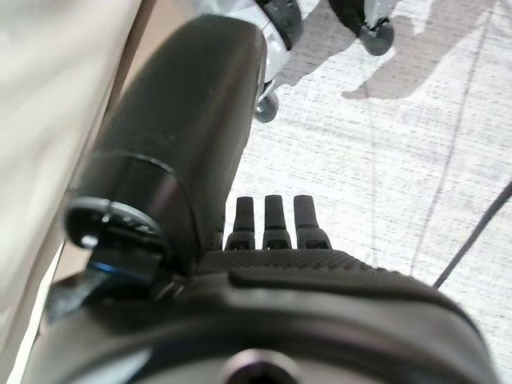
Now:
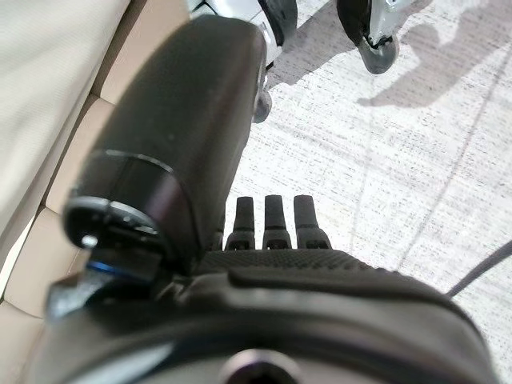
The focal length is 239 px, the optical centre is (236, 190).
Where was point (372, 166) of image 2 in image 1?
[390, 146]
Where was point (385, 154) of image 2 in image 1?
[401, 133]
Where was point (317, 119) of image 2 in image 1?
[326, 109]
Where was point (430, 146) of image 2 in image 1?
[445, 117]
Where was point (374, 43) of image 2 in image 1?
[371, 26]
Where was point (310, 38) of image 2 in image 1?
[307, 32]
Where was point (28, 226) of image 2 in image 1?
[57, 252]
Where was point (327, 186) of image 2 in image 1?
[347, 173]
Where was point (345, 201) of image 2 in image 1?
[368, 185]
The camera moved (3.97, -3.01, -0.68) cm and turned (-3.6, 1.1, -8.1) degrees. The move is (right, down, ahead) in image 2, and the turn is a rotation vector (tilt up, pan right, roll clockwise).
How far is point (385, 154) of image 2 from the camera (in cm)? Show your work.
In image 1: (401, 133)
Lens distortion: small
Without the rotation = (401, 133) rotated by (3.6, -1.1, 8.1) degrees = (404, 142)
Parallax in x = 404 - 385 = 19 px
Pixels from centre = 404 - 236 = 168 px
Depth = (focal length * move right - pixels from centre * move ahead) / parallax = (239 * 3.97 - 168 * (-0.68)) / 19 = (948.83 - (-114.24)) / 19 = 1063.07 / 19 = 56.0 cm
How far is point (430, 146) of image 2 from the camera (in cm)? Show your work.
In image 1: (445, 117)
Lens distortion: small
Without the rotation = (445, 117) rotated by (3.6, -1.1, 8.1) degrees = (450, 132)
Parallax in x = 450 - 430 = 20 px
Pixels from centre = 450 - 236 = 214 px
Depth = (focal length * move right - pixels from centre * move ahead) / parallax = (239 * 3.97 - 214 * (-0.68)) / 20 = (948.83 - (-145.52)) / 20 = 1094.35 / 20 = 54.7 cm
